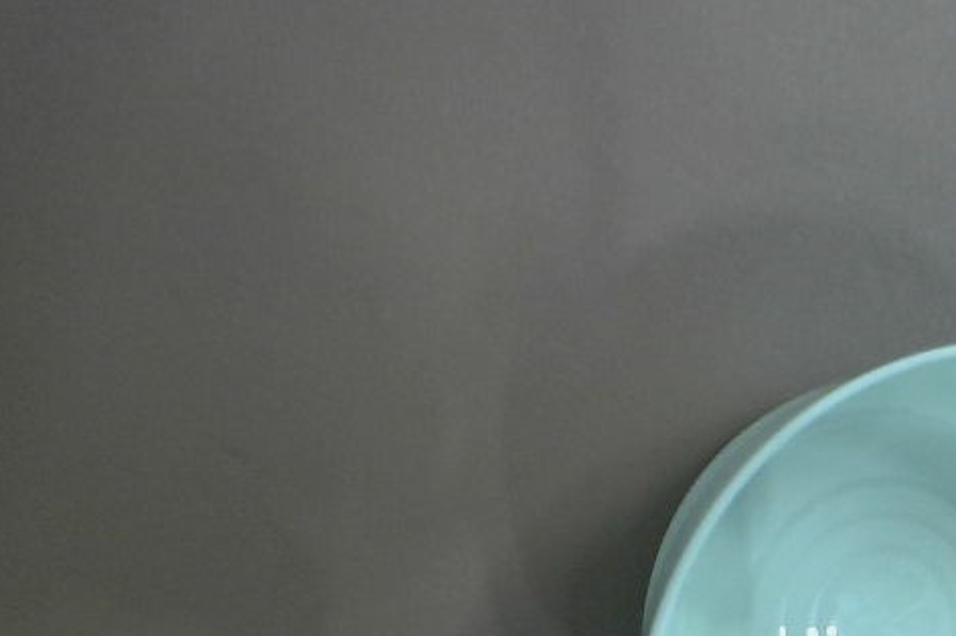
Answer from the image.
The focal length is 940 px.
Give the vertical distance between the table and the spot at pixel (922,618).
The spot at pixel (922,618) is 0.0 inches above the table.
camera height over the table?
The camera is 7.0 inches above the table.
